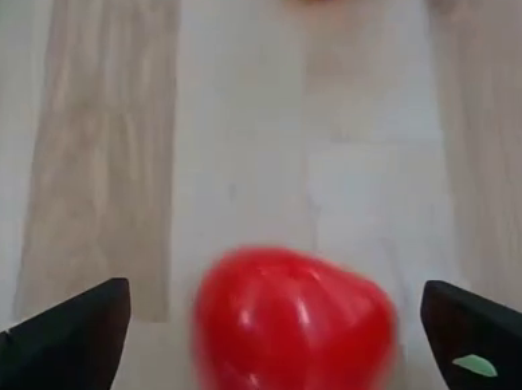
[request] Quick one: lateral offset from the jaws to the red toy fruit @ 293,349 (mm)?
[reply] Right by 3 mm
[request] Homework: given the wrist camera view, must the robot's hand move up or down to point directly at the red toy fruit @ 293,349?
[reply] Down
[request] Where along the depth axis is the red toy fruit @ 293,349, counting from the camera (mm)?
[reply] 108 mm
